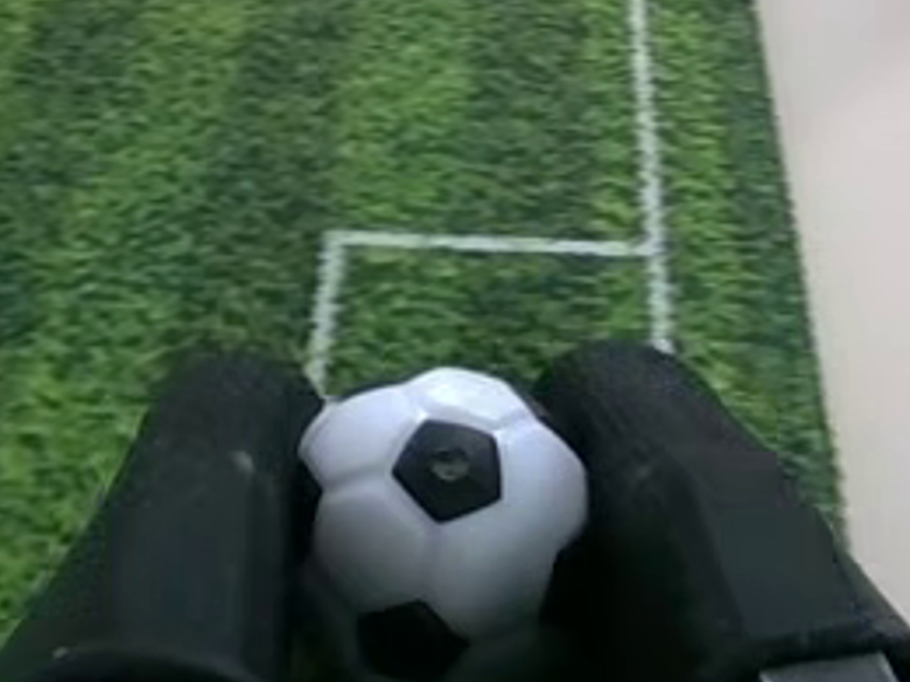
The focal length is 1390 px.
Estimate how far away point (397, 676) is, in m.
0.08
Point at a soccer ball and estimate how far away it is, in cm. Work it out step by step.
Position in the image: (449, 512)
Endpoints: (311, 541), (570, 535)
Size in the image = √((570 − 311)² + (541 − 535)²) = 259 px
Physical size ≈ 1.5 cm
Distance = focal length × physical size ÷ size in the image = 1390 × 1.5 ÷ 259 = 8.1 cm
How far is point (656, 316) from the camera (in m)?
0.12
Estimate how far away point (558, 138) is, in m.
0.14
